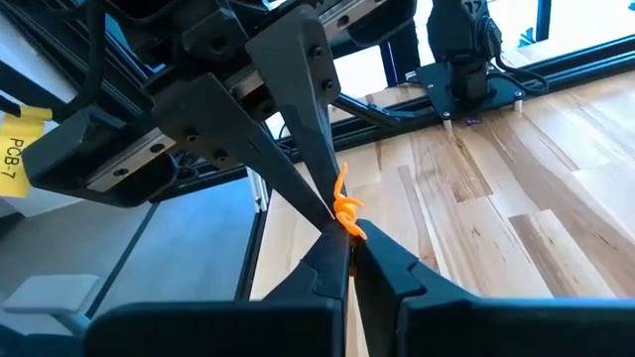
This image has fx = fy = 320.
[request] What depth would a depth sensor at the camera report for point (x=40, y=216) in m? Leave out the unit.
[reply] 2.85
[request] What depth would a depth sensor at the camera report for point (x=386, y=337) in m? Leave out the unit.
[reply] 0.07
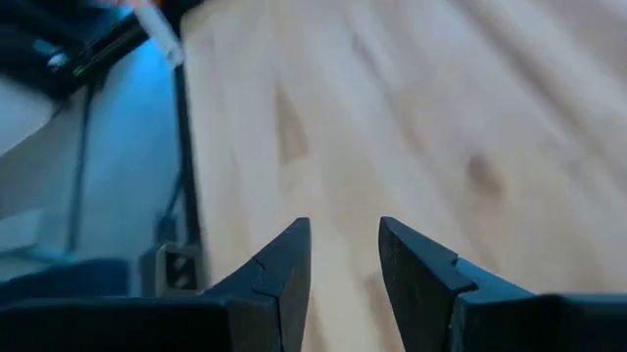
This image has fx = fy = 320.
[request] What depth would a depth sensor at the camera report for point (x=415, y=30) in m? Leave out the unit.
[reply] 0.31
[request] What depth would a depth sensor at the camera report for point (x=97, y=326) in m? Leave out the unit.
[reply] 0.03
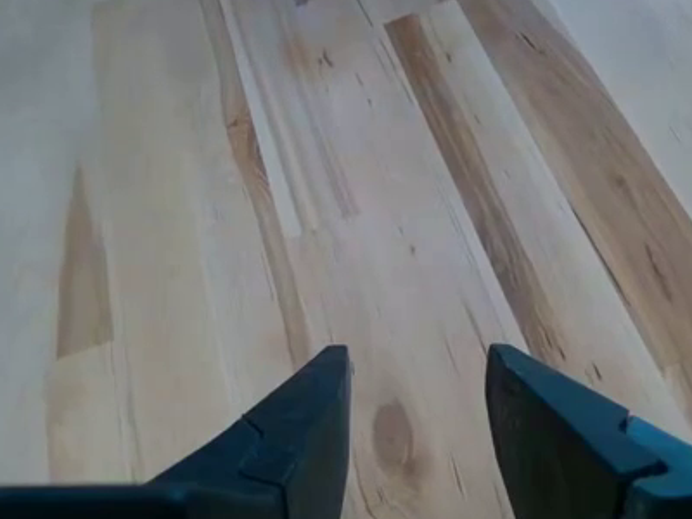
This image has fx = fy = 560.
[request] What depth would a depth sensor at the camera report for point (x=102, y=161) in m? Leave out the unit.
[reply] 0.33
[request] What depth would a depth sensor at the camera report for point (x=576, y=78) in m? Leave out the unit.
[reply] 0.28
